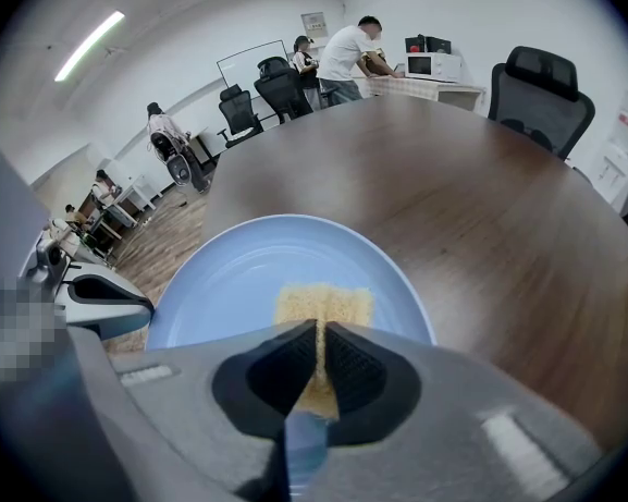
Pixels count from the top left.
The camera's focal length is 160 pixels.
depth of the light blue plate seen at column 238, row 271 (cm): 17.4
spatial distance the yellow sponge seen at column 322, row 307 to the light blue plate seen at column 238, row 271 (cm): 10.5
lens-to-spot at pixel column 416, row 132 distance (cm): 26.7
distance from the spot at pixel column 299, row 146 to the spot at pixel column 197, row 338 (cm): 40.4
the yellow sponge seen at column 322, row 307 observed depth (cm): 12.2
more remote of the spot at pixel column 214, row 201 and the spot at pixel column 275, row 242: spot at pixel column 214, row 201
